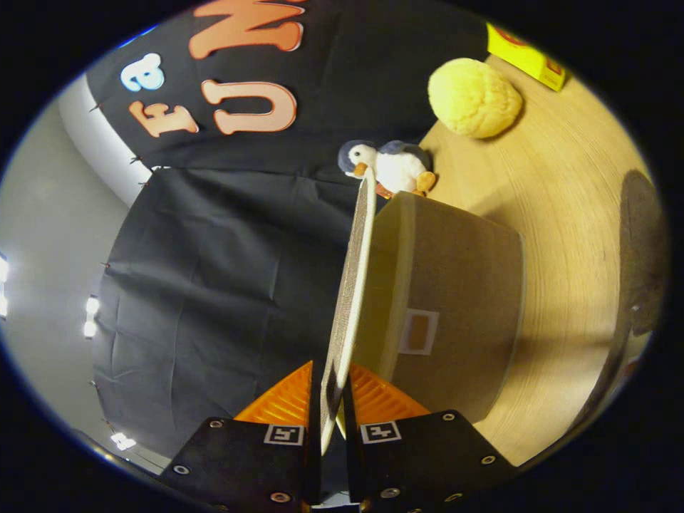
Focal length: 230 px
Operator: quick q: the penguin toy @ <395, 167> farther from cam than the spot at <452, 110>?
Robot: yes
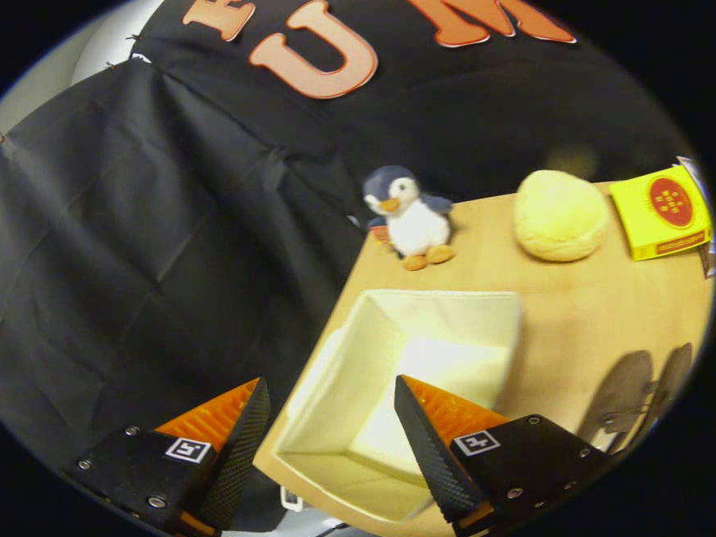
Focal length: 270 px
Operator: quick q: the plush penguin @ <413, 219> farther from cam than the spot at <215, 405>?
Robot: yes
